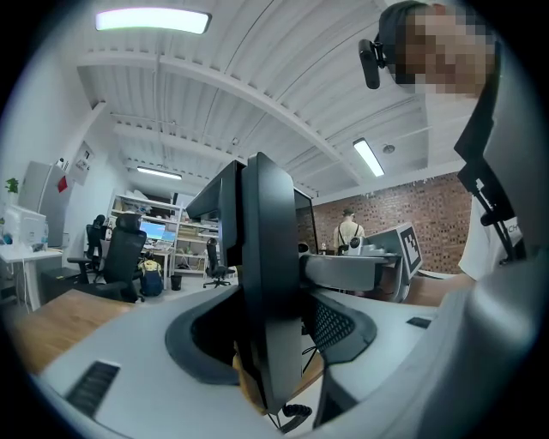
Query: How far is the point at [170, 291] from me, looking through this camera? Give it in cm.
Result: I'd say 185.3 cm.
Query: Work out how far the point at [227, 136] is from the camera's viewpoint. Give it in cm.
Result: I'd estimate 210.0 cm.
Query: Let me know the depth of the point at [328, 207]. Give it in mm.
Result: It's about 3706 mm away.
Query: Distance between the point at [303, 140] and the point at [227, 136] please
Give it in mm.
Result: ~1392 mm
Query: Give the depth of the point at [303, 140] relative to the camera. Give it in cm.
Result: The camera is 212.6 cm from the point at [303, 140].
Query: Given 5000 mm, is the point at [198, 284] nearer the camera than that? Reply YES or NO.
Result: YES
